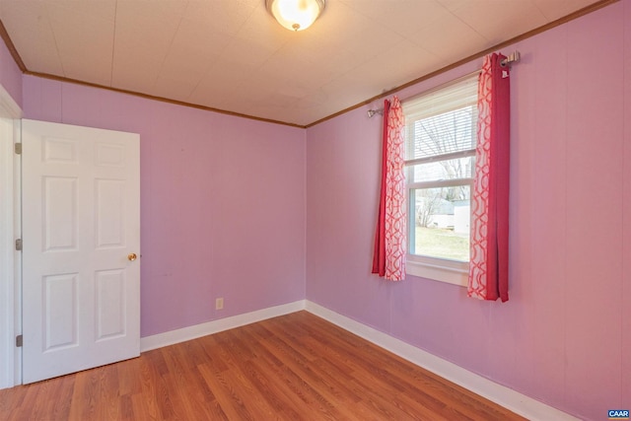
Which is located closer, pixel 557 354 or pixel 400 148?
pixel 557 354

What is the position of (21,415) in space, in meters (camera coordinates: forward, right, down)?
(1.87, -1.92, 1.34)

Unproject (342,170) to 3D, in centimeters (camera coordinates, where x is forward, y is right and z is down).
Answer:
(333, 31, -47)

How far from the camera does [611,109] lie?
158 centimetres

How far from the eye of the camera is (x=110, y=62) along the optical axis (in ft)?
7.18

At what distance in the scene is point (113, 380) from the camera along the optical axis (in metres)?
2.28

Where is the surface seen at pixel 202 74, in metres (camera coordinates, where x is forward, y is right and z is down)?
(2.39, -0.94, -1.13)

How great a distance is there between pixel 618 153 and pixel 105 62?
3399 mm

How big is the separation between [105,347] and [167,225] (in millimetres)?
1170

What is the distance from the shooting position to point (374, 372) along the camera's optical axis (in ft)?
7.84

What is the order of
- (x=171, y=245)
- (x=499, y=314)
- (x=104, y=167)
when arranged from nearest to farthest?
(x=499, y=314)
(x=104, y=167)
(x=171, y=245)

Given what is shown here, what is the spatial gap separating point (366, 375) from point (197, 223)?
221 centimetres

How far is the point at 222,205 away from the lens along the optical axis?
3.26m

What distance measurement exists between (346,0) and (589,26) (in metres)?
1.40

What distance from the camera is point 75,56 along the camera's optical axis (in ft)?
6.89

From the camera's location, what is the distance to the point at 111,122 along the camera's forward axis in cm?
265

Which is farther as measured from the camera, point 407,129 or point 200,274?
point 200,274

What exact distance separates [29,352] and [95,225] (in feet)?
3.46

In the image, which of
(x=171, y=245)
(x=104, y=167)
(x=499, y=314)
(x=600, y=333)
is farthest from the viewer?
(x=171, y=245)

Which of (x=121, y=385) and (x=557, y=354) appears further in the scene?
(x=121, y=385)

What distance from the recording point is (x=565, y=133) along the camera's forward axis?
1.73 meters

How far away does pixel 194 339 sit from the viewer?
9.84 feet

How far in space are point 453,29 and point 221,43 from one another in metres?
1.52
